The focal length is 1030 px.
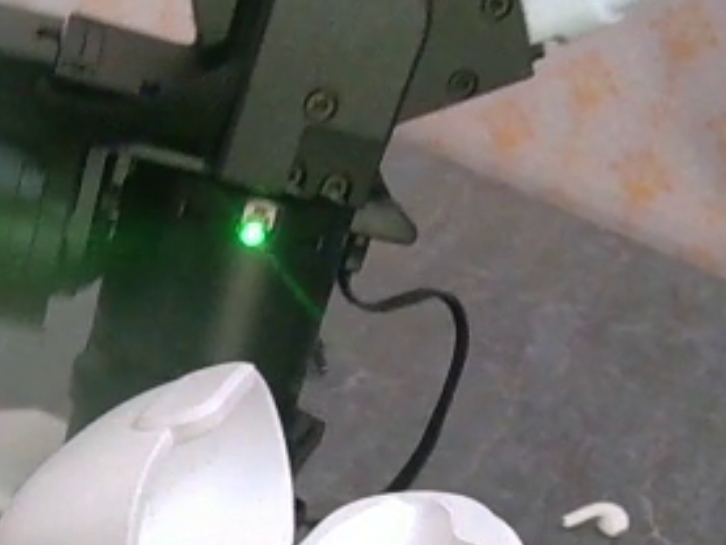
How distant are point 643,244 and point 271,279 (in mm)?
658

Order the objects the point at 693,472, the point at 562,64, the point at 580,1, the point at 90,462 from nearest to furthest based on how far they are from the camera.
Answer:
the point at 90,462, the point at 580,1, the point at 693,472, the point at 562,64

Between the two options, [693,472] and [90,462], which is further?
[693,472]

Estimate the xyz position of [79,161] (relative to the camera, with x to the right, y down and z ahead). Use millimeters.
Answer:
(-61, -24, 228)

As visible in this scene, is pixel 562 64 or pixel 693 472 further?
pixel 562 64

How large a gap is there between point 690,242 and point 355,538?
33.23 inches

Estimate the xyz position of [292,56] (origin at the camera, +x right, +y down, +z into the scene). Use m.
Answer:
(-0.014, -0.041, 0.203)

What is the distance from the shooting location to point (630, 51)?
87.8 cm

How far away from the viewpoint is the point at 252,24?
20.4cm

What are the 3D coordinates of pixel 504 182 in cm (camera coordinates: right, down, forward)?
(12.6, -7.9, 92.6)

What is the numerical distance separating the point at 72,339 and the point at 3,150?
0.390 m

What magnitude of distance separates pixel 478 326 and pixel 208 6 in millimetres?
492

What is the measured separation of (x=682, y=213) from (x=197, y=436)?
2.784 feet

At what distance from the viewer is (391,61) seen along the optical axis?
0.678ft

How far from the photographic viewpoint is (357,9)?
201mm

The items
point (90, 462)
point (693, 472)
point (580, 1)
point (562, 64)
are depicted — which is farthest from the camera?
point (562, 64)

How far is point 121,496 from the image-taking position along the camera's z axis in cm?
6.7

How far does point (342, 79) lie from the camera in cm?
20.7

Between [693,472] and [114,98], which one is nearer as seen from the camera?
[114,98]

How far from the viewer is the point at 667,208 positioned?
88.9cm

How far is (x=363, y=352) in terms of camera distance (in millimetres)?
630

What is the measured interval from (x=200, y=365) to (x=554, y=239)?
0.622m

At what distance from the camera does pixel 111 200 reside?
241mm
